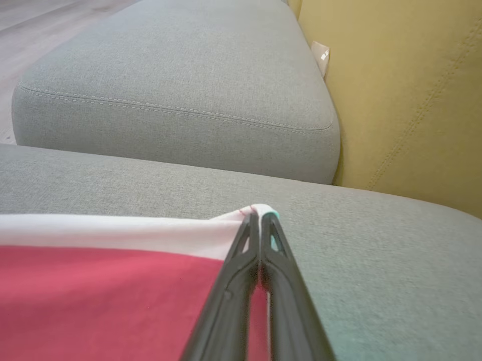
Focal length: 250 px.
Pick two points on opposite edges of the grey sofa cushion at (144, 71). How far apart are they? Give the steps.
Real size ≈ 50.4 cm
Edges: (41, 58), (328, 95)
Size in pixels = √((328 − 41)² + (95 − 58)²) = 289 px
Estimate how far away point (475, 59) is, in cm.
26.2
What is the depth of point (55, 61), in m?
0.393
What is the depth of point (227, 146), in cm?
39.1
